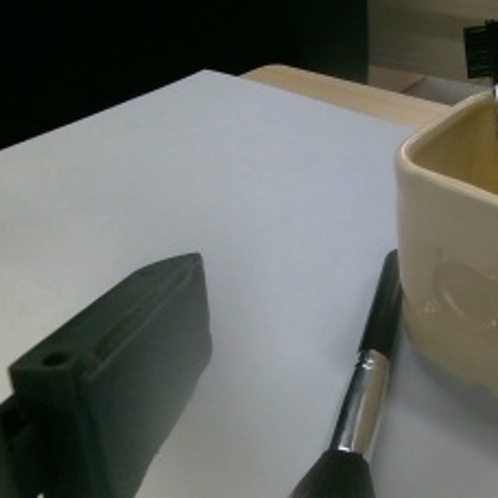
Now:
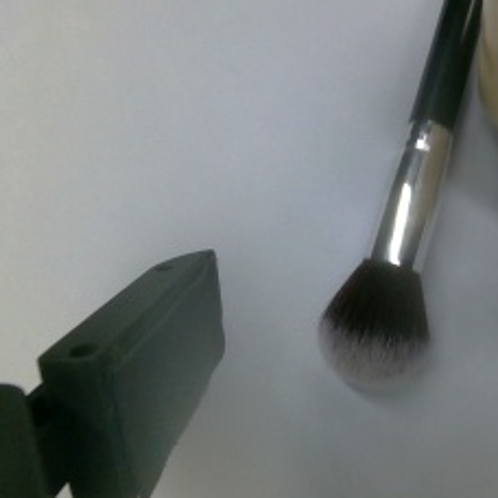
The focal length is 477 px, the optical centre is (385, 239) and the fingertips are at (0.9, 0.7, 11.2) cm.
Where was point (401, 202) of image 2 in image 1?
[352, 406]
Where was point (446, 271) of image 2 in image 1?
[391, 468]
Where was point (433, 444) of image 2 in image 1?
out of view
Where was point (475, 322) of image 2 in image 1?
out of view
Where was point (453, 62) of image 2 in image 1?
[386, 315]
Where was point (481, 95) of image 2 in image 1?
[408, 334]
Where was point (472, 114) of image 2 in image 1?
[404, 348]
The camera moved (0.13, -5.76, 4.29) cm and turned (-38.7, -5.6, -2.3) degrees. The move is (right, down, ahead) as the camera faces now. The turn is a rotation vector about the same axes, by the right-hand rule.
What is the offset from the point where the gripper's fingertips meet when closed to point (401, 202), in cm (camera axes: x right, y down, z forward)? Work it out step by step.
In image 1: (352, 406)
Lens distortion: small
Without the rotation = (352, 406) rotated by (38.7, 5.6, 2.3) degrees = (401, 70)
Shift in y = 70 - 202 = -132 px
Pixels from centre = 70 - 239 = -169 px
Depth = (focal length * move down - pixels from centre * move ahead) / shift = (477 * (-5.76) - (-169) * 4.29) / (-132) = (-2747.52 - (-725.01)) / (-132) = -2022.51 / (-132) = 15.3 cm
Right of the camera = (x - centre x) * depth / focal length = (401 - 385) * 15.3 / 477 = 0.5 cm
Down from the camera = (y - centre y) * depth / focal length = (202 - 239) * 15.3 / 477 = -1.2 cm
Offset = (right, down, depth) - fingertips = (0.5, -1.2, 15.3) - (0.9, 0.7, 11.2) = (-0.4, -1.9, 4.1) cm
Between the fingers? no
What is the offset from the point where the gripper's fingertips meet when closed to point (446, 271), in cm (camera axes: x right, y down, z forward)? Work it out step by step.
In image 1: (391, 468)
Lens distortion: small
Without the rotation = (391, 468) rotated by (38.7, 5.6, 2.3) degrees = (435, 130)
Shift in y = 130 - 271 = -141 px
Pixels from centre = 130 - 239 = -109 px
Depth = (focal length * move down - pixels from centre * move ahead) / shift = (477 * (-5.76) - (-109) * 4.29) / (-141) = (-2747.52 - (-467.61)) / (-141) = -2279.91 / (-141) = 16.2 cm
Right of the camera = (x - centre x) * depth / focal length = (446 - 385) * 16.2 / 477 = 2.1 cm
Down from the camera = (y - centre y) * depth / focal length = (271 - 239) * 16.2 / 477 = 1.1 cm
Offset = (right, down, depth) - fingertips = (2.1, 1.1, 16.2) - (0.9, 0.7, 11.2) = (1.2, 0.4, 5.0) cm
Between the fingers? no
